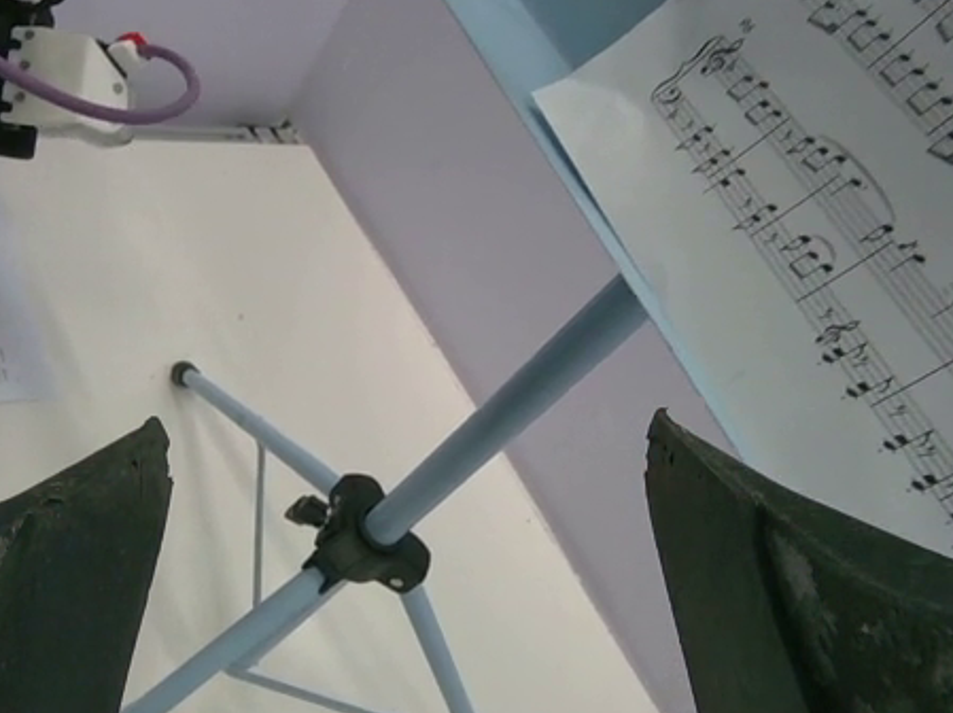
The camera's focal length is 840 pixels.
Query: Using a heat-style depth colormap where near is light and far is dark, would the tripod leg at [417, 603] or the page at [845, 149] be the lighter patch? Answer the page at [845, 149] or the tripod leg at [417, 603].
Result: the page
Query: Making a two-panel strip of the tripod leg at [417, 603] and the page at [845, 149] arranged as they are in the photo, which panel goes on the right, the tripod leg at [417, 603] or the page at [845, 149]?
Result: the page
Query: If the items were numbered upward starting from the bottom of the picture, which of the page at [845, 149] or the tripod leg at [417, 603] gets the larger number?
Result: the page
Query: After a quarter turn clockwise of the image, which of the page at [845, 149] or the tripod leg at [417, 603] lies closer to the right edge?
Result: the page
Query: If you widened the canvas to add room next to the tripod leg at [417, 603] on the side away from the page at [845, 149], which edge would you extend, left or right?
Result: left
